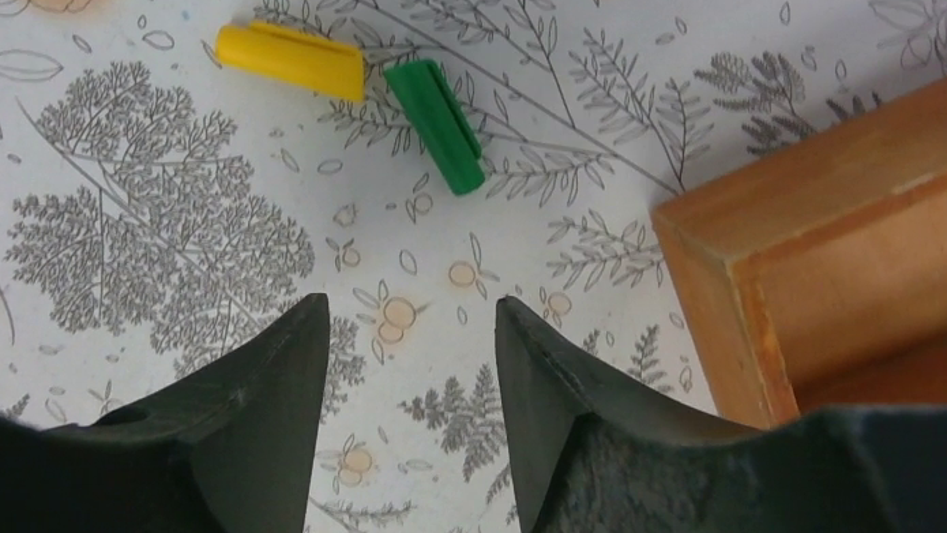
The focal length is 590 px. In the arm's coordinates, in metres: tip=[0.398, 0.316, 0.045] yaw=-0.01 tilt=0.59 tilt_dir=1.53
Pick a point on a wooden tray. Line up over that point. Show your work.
Wooden tray: at (844, 319)
Going straight down, the gripper lands at: (409, 253)
Offset right in the picture ~ 0.144 m
Offset up in the picture ~ -0.024 m
Picture right, in the arm's axes = (cos(yaw), sin(yaw)) = (cos(-0.01), sin(-0.01)) = (1.000, -0.010)
Picture up, in the arm's axes = (-sin(yaw), cos(yaw)) = (0.010, 1.000)
Move = offset right * picture right + offset up * picture up = 0.144 * (1.000, -0.010) + (-0.024) * (0.010, 1.000) = (0.144, -0.025) m
Goal = tip + move = (0.398, 0.316) + (0.144, -0.025) = (0.542, 0.291) m
Distance to move = sqrt(0.144**2 + (-0.025)**2) = 0.146 m
Lined up before the move (within 0.02 m)? 0.146 >= 0.02, so no
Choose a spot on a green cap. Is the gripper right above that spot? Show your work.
Green cap: at (431, 105)
Going straight down, the gripper lands at: (409, 253)
Offset right in the picture ~ 0.007 m
Offset up in the picture ~ 0.047 m
Picture right, in the arm's axes = (cos(yaw), sin(yaw)) = (cos(-0.01), sin(-0.01)) = (1.000, -0.010)
Picture up, in the arm's axes = (-sin(yaw), cos(yaw)) = (0.010, 1.000)
Move = offset right * picture right + offset up * picture up = 0.007 * (1.000, -0.010) + 0.047 * (0.010, 1.000) = (0.007, 0.047) m
Goal = tip + move = (0.398, 0.316) + (0.007, 0.047) = (0.405, 0.363) m
Distance to move = sqrt(0.007**2 + 0.047**2) = 0.048 m
Lined up (within 0.02 m)? 0.048 >= 0.02, so no
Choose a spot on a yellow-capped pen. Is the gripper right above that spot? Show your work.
Yellow-capped pen: at (266, 49)
Going straight down, the gripper lands at: (409, 253)
Offset right in the picture ~ -0.039 m
Offset up in the picture ~ 0.062 m
Picture right, in the arm's axes = (cos(yaw), sin(yaw)) = (cos(-0.01), sin(-0.01)) = (1.000, -0.010)
Picture up, in the arm's axes = (-sin(yaw), cos(yaw)) = (0.010, 1.000)
Move = offset right * picture right + offset up * picture up = -0.039 * (1.000, -0.010) + 0.062 * (0.010, 1.000) = (-0.038, 0.062) m
Goal = tip + move = (0.398, 0.316) + (-0.038, 0.062) = (0.360, 0.378) m
Distance to move = sqrt((-0.038)**2 + 0.062**2) = 0.073 m
Lined up (within 0.02 m)? 0.073 >= 0.02, so no
